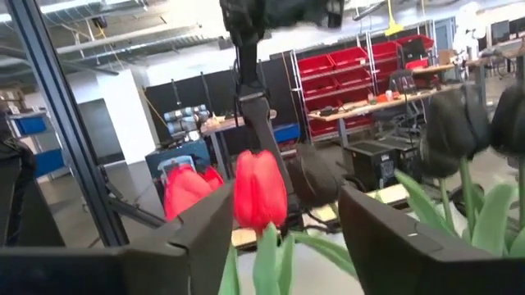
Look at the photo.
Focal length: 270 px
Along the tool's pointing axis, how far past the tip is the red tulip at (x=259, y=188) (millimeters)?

About 32 mm.

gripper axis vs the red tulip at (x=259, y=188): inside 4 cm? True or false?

True.

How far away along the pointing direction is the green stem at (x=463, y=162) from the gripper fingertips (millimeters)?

Something like 53 mm.

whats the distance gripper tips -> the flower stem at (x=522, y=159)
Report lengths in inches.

5.7 in from the fingertips.

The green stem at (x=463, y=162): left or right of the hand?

It's right for the green stem at (x=463, y=162).

